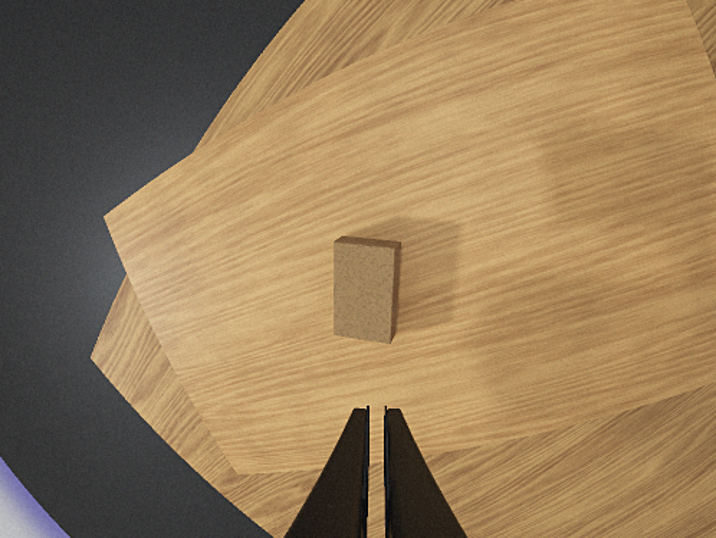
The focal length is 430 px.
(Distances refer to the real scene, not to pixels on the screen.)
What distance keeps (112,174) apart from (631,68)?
61.31 inches

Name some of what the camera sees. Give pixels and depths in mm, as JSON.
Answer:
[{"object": "box", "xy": [365, 288], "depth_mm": 365}]

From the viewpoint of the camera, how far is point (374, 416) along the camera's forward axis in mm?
432

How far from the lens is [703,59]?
9.43 inches

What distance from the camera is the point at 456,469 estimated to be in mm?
423

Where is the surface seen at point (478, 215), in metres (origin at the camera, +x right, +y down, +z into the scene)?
(0.098, -0.045, 0.341)

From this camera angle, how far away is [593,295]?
1.077 ft

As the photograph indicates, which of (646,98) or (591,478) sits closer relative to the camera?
(646,98)

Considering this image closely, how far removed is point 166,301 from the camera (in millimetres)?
474

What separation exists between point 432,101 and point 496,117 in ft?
0.17

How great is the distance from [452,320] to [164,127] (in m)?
1.22

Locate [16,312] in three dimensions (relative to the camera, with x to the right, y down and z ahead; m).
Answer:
(-1.929, 0.214, 1.877)

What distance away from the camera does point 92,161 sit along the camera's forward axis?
137.1cm

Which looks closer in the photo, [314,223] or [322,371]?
[314,223]

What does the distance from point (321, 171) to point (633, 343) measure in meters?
0.32

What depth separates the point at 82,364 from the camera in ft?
5.77

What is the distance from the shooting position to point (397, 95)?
1.088 ft
